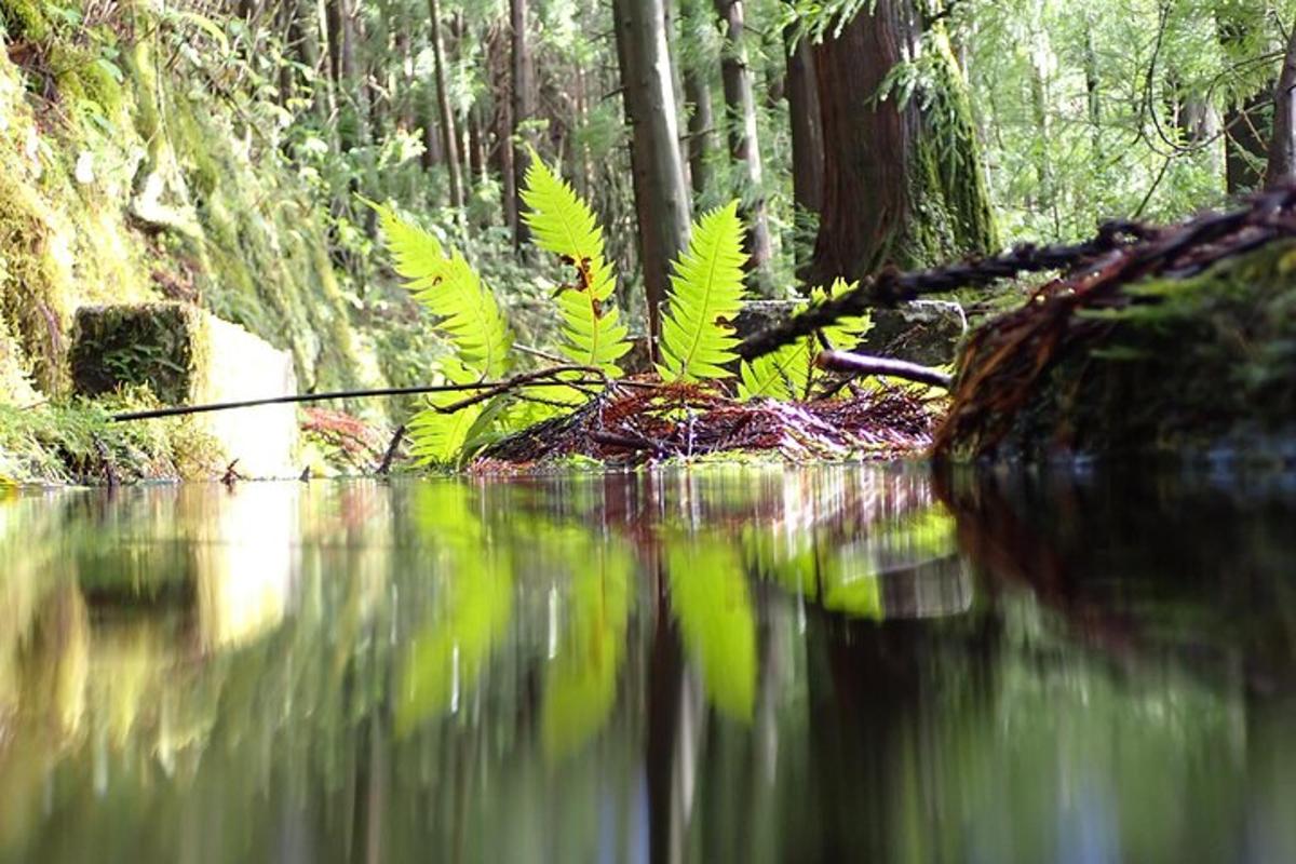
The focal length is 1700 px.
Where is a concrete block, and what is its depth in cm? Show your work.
Pixel: (193, 374)
Opposite edges: (77, 313), (294, 428)
Span in the image = √((294 - 77)² + (428 - 313)²) = 246 px
Actual span ≈ 42.6 cm
Depth = focal length · actual span / span in the image = 1700 · 42.6 / 246 = 294.4 cm
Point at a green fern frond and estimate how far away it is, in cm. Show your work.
Pixel: (588, 261)
Opposite edges: (532, 150), (610, 374)
Span in the image = √((610 - 532)² + (374 - 150)²) = 237 px
Actual span ≈ 32.0 cm
Depth = focal length · actual span / span in the image = 1700 · 32.0 / 237 = 229.5 cm
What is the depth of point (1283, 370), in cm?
105.3
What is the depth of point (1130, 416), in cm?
116.5
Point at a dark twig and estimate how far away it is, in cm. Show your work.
Pixel: (370, 393)
Opposite edges: (115, 416), (604, 377)
Span in the image = √((604 - 115)² + (416 - 377)²) = 491 px
Actual span ≈ 57.1 cm
Depth = focal length · actual span / span in the image = 1700 · 57.1 / 491 = 197.7 cm
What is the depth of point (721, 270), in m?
2.247
